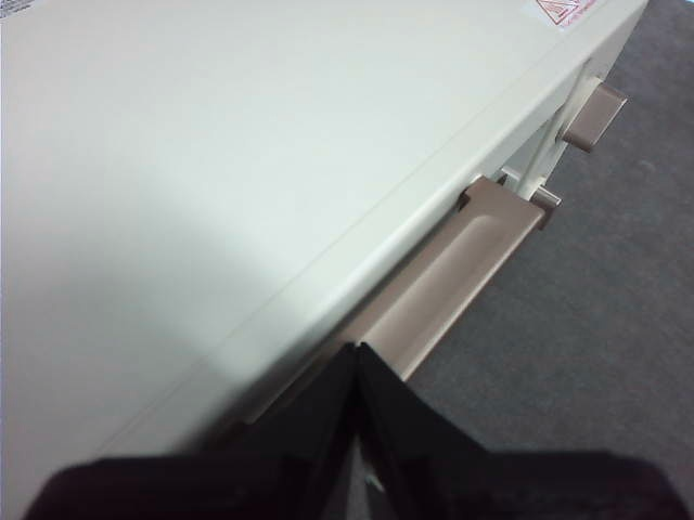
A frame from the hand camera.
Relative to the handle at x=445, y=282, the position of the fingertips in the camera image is lower.
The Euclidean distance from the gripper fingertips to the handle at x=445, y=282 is 4.8 cm.
